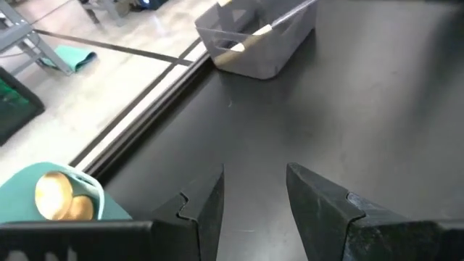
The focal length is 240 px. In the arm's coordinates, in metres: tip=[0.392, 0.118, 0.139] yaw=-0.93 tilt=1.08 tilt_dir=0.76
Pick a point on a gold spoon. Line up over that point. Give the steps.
Gold spoon: pixel (54, 188)
Going straight down, the gripper lands at: (279, 254)
Error right in the picture ~ -0.229 m
Error up in the picture ~ 0.062 m
Picture right, in the arm's axes = (cos(yaw), sin(yaw)) = (cos(-0.93), sin(-0.93)) = (0.598, -0.802)
Picture up, in the arm's axes = (-sin(yaw), cos(yaw)) = (0.802, 0.598)
Move = error right * picture right + error up * picture up = -0.229 * (0.598, -0.802) + 0.062 * (0.802, 0.598) = (-0.087, 0.221) m
Goal = tip + move = (0.392, 0.118) + (-0.087, 0.221) = (0.305, 0.339) m
Length of the move = sqrt((-0.087)**2 + 0.221**2) = 0.238 m
Lined up before moving (within 0.02 m)? 0.238 >= 0.02, so no
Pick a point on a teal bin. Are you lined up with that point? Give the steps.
Teal bin: pixel (18, 209)
Going straight down, the gripper lands at: (279, 254)
Error right in the picture ~ -0.272 m
Error up in the picture ~ 0.045 m
Picture right, in the arm's axes = (cos(yaw), sin(yaw)) = (cos(-0.93), sin(-0.93)) = (0.598, -0.802)
Picture up, in the arm's axes = (-sin(yaw), cos(yaw)) = (0.802, 0.598)
Move = error right * picture right + error up * picture up = -0.272 * (0.598, -0.802) + 0.045 * (0.802, 0.598) = (-0.127, 0.245) m
Goal = tip + move = (0.392, 0.118) + (-0.127, 0.245) = (0.265, 0.363) m
Length of the move = sqrt((-0.127)**2 + 0.245**2) = 0.276 m
Lined up (within 0.02 m)? 0.276 >= 0.02, so no
